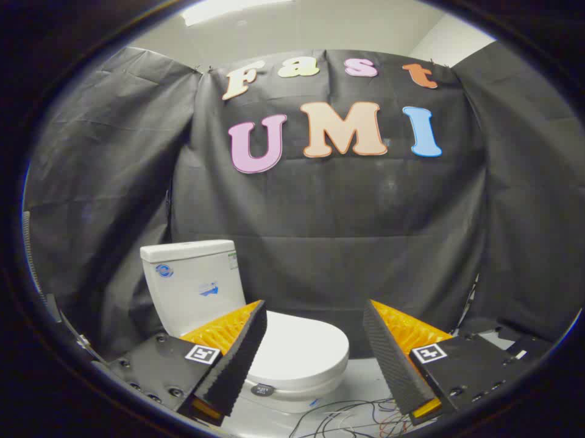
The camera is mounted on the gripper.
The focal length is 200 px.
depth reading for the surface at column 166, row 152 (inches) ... 31.4
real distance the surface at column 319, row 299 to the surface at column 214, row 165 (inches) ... 33.1
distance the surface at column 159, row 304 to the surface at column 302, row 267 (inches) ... 22.4
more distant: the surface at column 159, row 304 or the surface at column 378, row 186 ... surface at column 378, row 186
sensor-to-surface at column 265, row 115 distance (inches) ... 31.3
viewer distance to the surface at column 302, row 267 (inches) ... 31.2
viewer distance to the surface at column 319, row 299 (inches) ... 30.8
